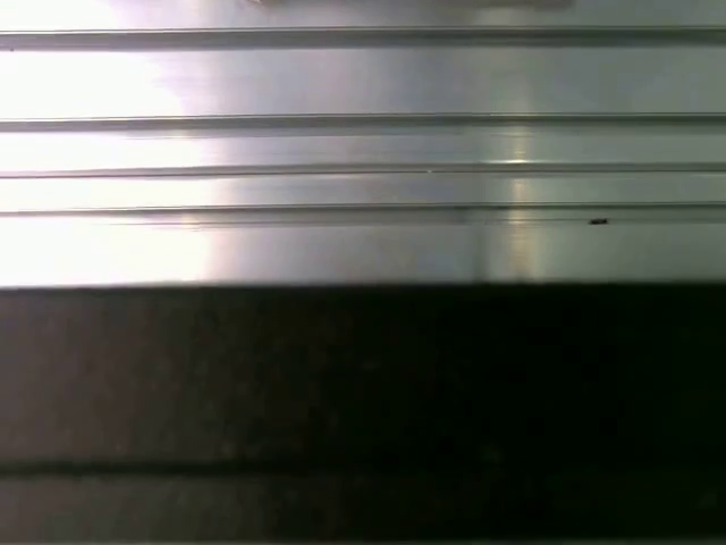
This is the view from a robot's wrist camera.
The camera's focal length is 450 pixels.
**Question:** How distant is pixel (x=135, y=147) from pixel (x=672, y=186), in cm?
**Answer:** 23.9cm.

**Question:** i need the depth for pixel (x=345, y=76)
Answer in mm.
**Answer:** 196mm.

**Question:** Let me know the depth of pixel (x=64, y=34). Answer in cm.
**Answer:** 19.5cm.

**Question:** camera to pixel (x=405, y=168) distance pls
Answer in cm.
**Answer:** 19.9cm.

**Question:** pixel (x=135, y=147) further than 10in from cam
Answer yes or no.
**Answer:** No.

